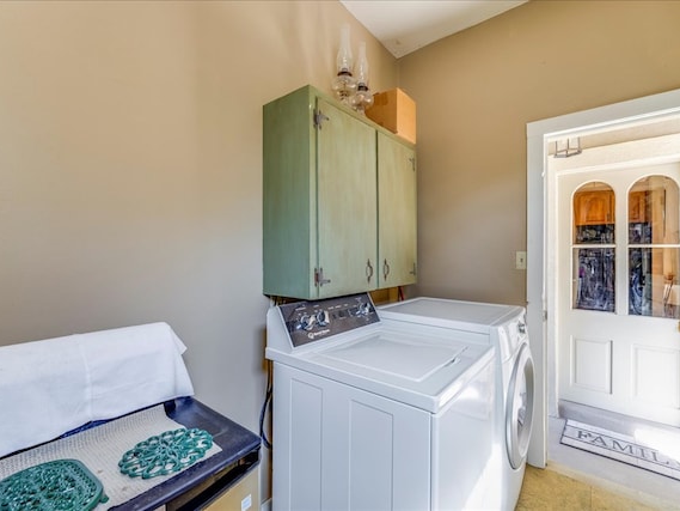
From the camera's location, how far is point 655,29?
1.68 metres

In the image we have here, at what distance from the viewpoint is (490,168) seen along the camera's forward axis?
2.18m

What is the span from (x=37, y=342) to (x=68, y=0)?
104cm

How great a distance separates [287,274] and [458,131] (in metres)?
1.68

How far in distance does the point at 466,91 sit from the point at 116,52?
2082mm

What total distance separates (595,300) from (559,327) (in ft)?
1.19

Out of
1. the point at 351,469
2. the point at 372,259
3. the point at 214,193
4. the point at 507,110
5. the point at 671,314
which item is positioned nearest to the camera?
the point at 351,469

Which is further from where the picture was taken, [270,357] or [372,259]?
[372,259]

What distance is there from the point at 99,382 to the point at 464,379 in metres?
1.11

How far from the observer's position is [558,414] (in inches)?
109

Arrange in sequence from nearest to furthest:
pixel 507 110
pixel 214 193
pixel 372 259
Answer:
pixel 214 193
pixel 372 259
pixel 507 110

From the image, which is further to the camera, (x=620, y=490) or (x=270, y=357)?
(x=620, y=490)

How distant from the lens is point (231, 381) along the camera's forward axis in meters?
1.45

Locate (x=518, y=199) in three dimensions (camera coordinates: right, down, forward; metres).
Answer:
(1.13, -0.36, 2.07)

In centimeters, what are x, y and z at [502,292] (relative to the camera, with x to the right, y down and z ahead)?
(106, 24, 213)

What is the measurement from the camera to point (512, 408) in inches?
55.5

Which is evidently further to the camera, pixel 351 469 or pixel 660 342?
pixel 660 342

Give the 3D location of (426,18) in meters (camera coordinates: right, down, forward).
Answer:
(0.57, -1.58, 2.16)

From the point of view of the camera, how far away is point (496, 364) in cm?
136

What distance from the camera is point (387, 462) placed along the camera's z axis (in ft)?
3.32

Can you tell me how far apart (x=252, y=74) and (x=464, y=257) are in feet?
5.66

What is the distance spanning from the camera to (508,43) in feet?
6.94

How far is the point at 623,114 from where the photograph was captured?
175 centimetres
